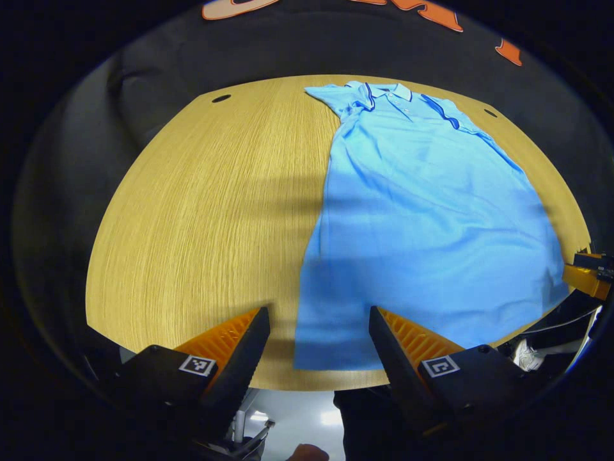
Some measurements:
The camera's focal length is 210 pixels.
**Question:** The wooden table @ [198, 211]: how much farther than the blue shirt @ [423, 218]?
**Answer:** ~4.2 centimetres.

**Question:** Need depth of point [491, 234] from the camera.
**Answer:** ~16.4 centimetres.

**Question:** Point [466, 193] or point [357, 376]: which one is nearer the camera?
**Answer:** Point [357, 376].

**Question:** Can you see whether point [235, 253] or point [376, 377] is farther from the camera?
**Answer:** Point [235, 253].

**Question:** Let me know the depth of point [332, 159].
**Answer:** ~22.8 centimetres.

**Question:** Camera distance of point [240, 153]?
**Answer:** ~27.0 centimetres.

